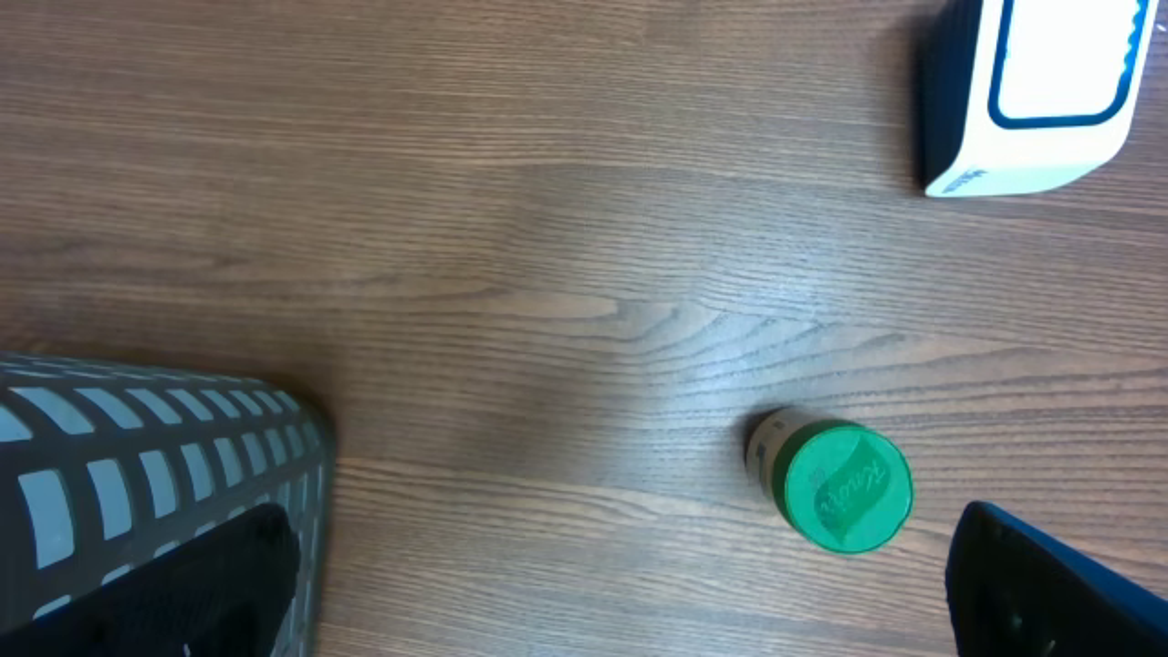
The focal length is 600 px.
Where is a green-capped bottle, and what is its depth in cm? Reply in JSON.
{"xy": [829, 468], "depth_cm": 29.8}
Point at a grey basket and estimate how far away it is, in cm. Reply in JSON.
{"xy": [148, 449], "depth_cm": 20.0}
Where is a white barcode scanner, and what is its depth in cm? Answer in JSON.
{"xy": [1032, 64], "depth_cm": 30.9}
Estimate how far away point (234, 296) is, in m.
0.397
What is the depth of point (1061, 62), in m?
0.308
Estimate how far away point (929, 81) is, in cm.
37.0
